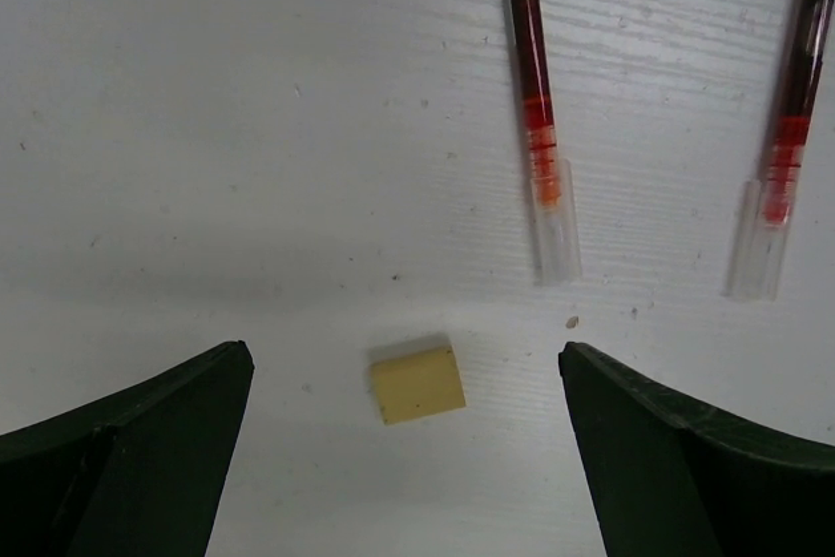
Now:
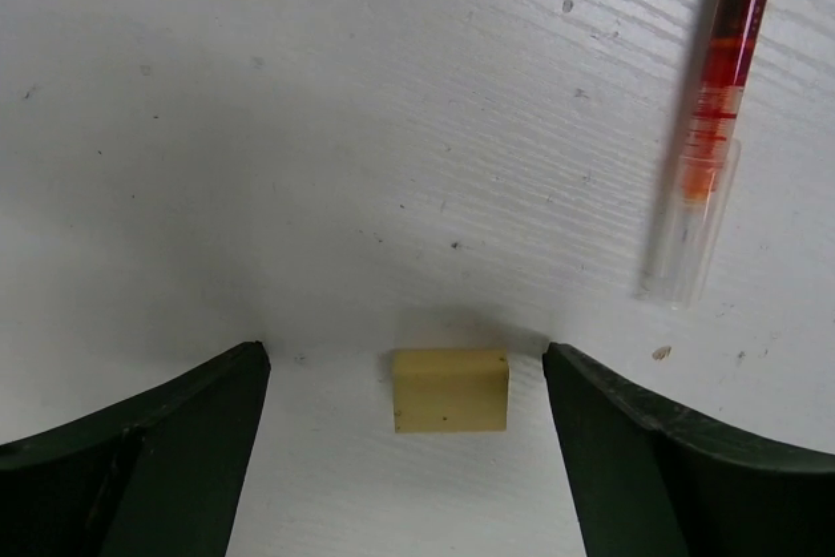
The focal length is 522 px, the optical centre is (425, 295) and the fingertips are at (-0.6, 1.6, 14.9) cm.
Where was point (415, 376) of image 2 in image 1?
[388, 377]
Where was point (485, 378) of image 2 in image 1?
[440, 368]
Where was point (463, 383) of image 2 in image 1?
[424, 374]
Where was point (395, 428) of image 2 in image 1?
[384, 423]
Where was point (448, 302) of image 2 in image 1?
[403, 319]
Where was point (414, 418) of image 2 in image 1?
[394, 409]
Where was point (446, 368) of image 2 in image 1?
[409, 368]
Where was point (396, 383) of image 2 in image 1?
[377, 387]
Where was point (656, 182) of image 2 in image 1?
[523, 201]
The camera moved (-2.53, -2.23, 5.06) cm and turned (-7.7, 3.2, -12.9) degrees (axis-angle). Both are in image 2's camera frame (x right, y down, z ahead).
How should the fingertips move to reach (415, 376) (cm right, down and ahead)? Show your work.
Match in image 1: (388, 377)
Lens distortion: small
Corrected for the turn = (388, 377) rotated by (7.7, -3.2, 12.9) degrees = (350, 294)
Shift in y = 294 - 376 = -82 px
Pixels from centre = 294 - 295 = -1 px
Depth = (focal length × move down - pixels from centre × move ahead) / shift = (522 × (-2.23) - (-1) × 5.06) / (-82) = (-1164.06 - (-5.06)) / (-82) = -1159 / (-82) = 14.1 cm
Right of the camera = (x - centre x) × depth / focal length = (415 - 425) × 14.1 / 522 = -0.3 cm
Down from the camera = (y - centre y) × depth / focal length = (376 - 295) × 14.1 / 522 = 2.2 cm
From the fingertips = (right, down, depth) - fingertips = (-0.3, 2.2, 14.1) - (-0.6, 1.6, 14.9) = (0.3, 0.6, -0.8) cm
Between the fingers? yes
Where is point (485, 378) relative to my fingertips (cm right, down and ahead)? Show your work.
Match in image 1: (440, 368)
Lens distortion: small
Corrected for the turn = (440, 368) rotated by (7.7, -3.2, 12.9) degrees = (402, 296)
Shift in x = 402 - 485 = -83 px
Pixels from centre = 402 - 425 = -23 px
Depth = (focal length × move right - pixels from centre × move ahead) / shift = (522 × (-2.53) - (-23) × 5.06) / (-83) = (-1320.66 - (-116.38)) / (-83) = -1204.28 / (-83) = 14.5 cm
Right of the camera = (x - centre x) × depth / focal length = (485 - 425) × 14.5 / 522 = 1.7 cm
Down from the camera = (y - centre y) × depth / focal length = (378 - 295) × 14.5 / 522 = 2.3 cm
From the fingertips = (right, down, depth) - fingertips = (1.7, 2.3, 14.5) - (-0.6, 1.6, 14.9) = (2.3, 0.7, -0.4) cm
Between the fingers? maybe
